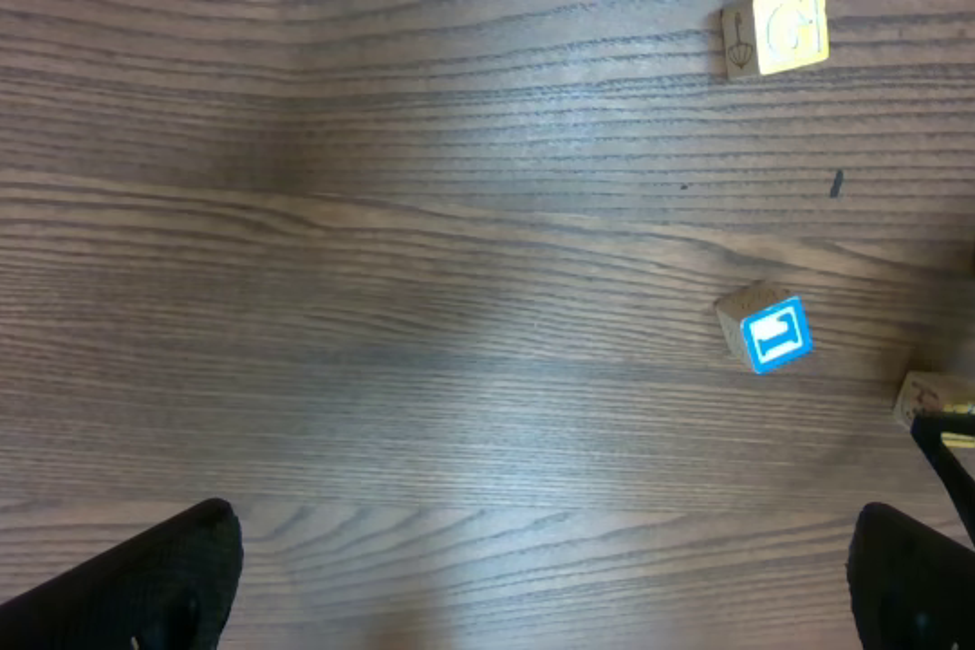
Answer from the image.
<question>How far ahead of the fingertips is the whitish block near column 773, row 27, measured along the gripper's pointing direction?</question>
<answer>19.1 centimeters</answer>
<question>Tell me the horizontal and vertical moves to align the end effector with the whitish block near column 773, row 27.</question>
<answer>Right by 9.5 centimeters, then up by 7.7 centimeters</answer>
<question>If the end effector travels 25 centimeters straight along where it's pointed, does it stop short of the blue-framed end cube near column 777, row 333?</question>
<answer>No</answer>
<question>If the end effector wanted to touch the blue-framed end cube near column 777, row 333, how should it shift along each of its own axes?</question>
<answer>Right by 11.4 centimeters, then down by 5.2 centimeters, then forward by 17.6 centimeters</answer>
